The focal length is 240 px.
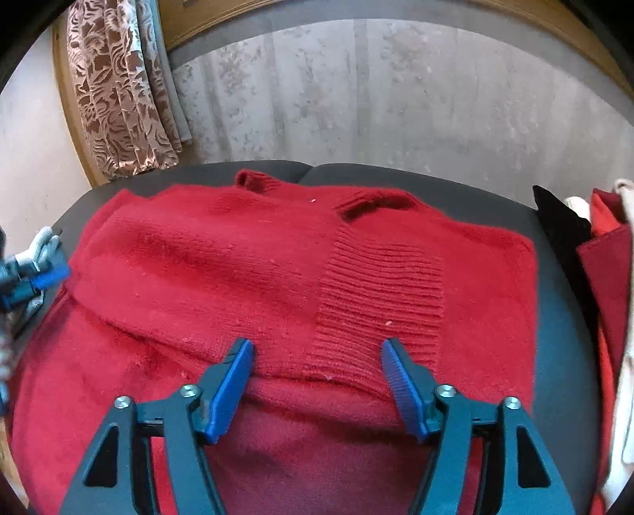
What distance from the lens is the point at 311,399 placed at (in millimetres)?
98

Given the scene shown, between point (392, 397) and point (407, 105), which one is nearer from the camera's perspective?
point (392, 397)

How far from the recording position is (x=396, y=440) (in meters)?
0.090

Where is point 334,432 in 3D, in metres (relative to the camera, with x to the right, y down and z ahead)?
(0.008, 0.072, 0.095)

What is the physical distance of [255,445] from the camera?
9.2cm

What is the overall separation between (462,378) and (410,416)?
1.87 inches

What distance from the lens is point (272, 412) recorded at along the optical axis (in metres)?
0.101

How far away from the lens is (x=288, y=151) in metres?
0.472

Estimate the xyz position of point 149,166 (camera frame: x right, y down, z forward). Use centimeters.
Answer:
(-41.5, -27.1, 45.9)

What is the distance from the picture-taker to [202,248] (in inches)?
5.38

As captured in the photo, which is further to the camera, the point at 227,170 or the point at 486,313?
the point at 227,170

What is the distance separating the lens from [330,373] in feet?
0.339

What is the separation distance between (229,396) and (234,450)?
0.039 m

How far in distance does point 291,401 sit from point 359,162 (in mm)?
442

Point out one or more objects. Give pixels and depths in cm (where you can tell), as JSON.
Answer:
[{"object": "collar", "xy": [258, 182], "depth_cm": 21.2}, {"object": "ribbed cuff", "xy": [380, 297], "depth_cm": 12.7}, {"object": "dark seat", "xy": [555, 317]}]

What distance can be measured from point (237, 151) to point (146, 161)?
243 mm

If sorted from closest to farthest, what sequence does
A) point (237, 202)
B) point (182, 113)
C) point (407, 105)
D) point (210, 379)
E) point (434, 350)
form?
point (210, 379) < point (434, 350) < point (237, 202) < point (407, 105) < point (182, 113)

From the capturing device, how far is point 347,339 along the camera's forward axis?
115 mm
